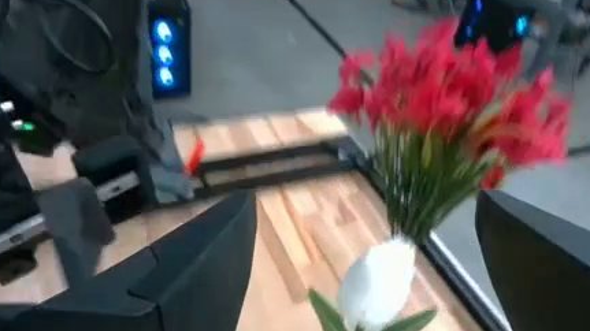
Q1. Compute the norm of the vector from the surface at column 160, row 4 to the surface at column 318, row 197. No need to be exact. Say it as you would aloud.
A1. One hundred sixty-eight centimetres.

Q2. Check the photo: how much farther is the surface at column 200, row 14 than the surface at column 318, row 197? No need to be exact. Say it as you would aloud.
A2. Two hundred forty-five centimetres.

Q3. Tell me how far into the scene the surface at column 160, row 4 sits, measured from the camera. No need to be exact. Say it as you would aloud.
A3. Two hundred five centimetres.

